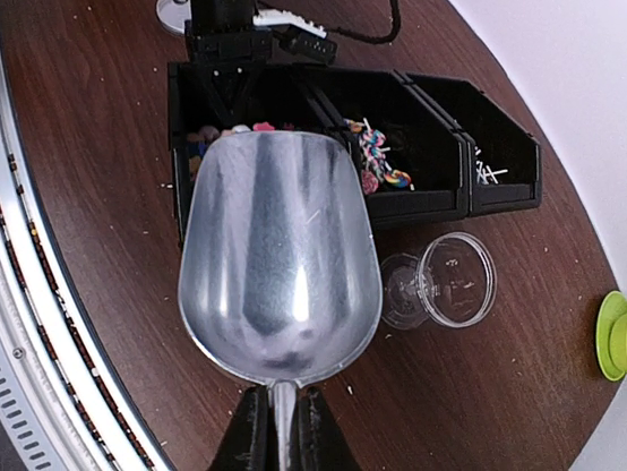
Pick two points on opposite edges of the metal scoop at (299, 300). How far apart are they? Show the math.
Physical size ≈ 5.6 cm
Opposite edges: (179, 300), (380, 300)
Size in pixels = 380 − 179 = 201 px
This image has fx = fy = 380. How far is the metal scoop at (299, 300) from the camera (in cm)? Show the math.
Depth = focal length × physical size ÷ size in pixels = 380 × 5.6 ÷ 201 = 10.6 cm
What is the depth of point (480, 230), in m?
0.439
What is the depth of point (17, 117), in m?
0.350
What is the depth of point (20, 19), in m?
0.387
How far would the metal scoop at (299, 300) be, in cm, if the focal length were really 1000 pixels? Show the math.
Depth = focal length × physical size ÷ size in pixels = 1000 × 5.6 ÷ 201 = 27.9 cm
